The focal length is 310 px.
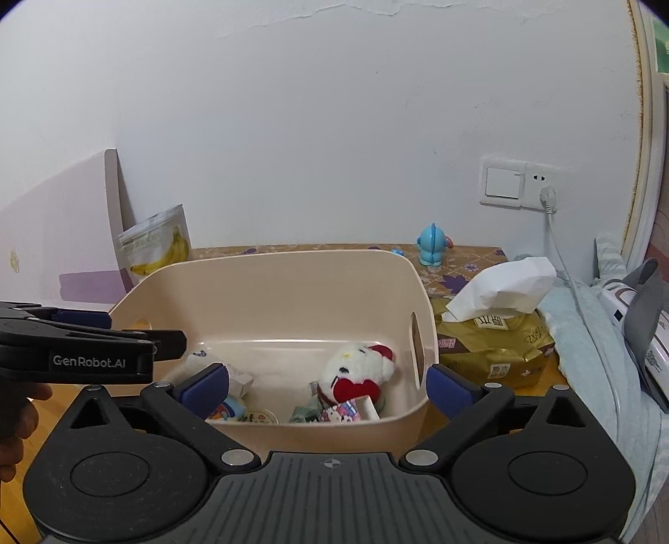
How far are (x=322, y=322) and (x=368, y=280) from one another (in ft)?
0.227

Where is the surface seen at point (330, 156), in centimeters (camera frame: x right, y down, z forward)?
(-0.3, -24.5, 51.6)

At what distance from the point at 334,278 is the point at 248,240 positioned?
0.377 meters

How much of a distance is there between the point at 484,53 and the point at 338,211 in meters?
0.407

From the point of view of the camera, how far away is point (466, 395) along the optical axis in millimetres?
96

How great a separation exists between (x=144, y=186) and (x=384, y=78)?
1.841 ft

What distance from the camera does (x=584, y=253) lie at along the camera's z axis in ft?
1.666

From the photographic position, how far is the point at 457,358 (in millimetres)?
254

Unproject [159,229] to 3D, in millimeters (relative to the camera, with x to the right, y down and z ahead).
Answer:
(-265, -101, 421)

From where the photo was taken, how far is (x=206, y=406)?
0.341 feet

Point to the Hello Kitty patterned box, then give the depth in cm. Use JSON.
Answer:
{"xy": [341, 412], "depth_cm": 21.4}

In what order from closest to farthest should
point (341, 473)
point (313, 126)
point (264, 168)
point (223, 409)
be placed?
point (341, 473) < point (223, 409) < point (313, 126) < point (264, 168)

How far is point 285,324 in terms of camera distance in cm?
35.0

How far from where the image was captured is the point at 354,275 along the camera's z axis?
31.9 centimetres

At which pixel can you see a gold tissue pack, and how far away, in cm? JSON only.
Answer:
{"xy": [498, 335], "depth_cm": 26.4}

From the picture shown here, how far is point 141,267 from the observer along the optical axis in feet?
1.386

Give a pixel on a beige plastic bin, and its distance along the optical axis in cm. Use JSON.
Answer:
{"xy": [268, 272], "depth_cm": 32.5}

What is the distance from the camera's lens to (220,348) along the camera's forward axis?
1.217 feet

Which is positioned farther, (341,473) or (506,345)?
(506,345)

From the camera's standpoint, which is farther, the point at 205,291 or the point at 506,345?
the point at 205,291
